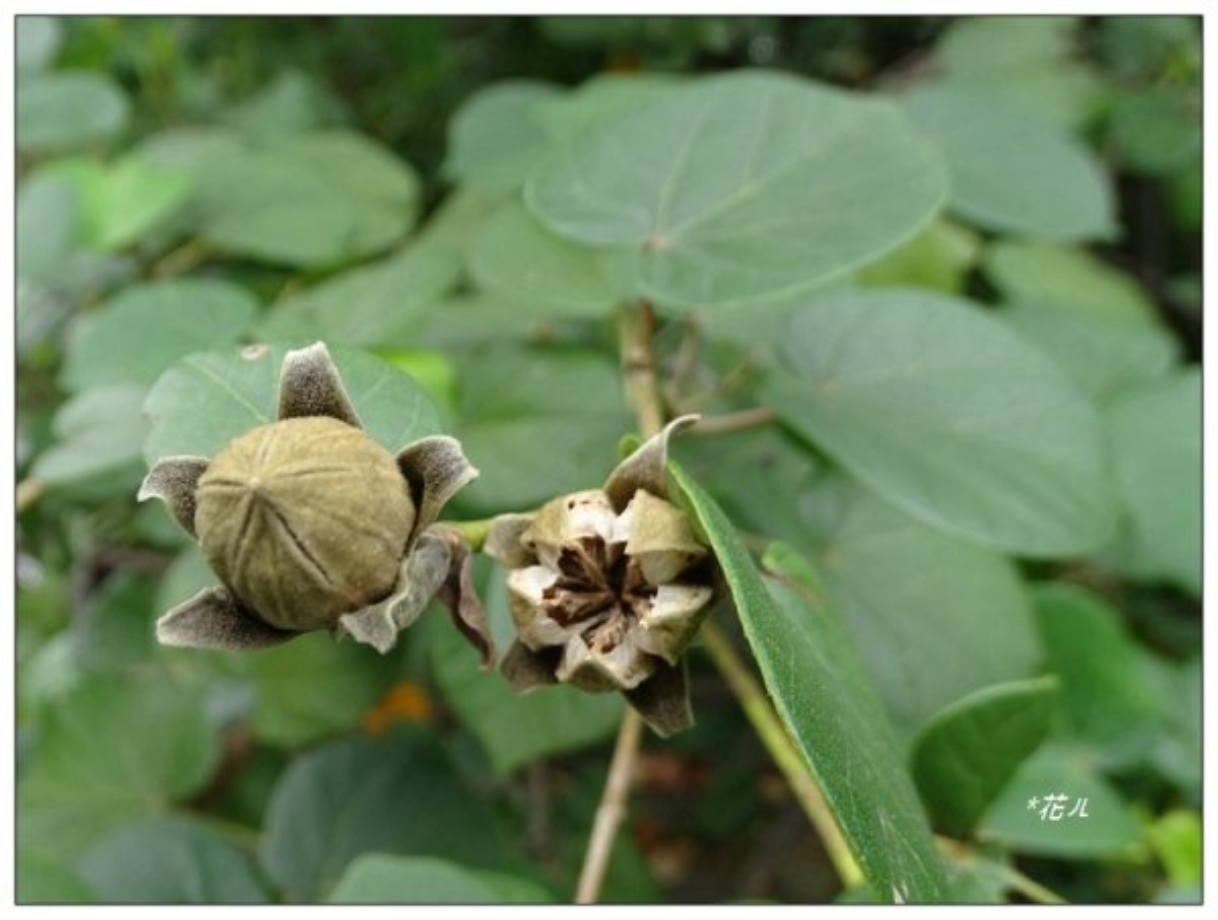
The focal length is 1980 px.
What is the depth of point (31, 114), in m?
0.389
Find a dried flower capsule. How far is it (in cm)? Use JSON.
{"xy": [315, 527], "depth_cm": 18.6}
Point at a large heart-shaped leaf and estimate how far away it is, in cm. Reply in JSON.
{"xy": [829, 709], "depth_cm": 19.1}
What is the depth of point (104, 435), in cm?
27.9
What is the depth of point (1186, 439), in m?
0.329
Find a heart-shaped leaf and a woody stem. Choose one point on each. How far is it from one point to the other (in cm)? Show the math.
Heart-shaped leaf: pixel (741, 189), depth ~ 27.8 cm
Woody stem: pixel (632, 719), depth ~ 25.9 cm
Difference across the image ~ 7.3 cm
Depth difference = 27.8 - 25.9 = 1.9 cm
Distance = sqrt(difference across the image**2 + depth difference**2) = sqrt(7.3**2 + 1.9**2) = 7.5 cm
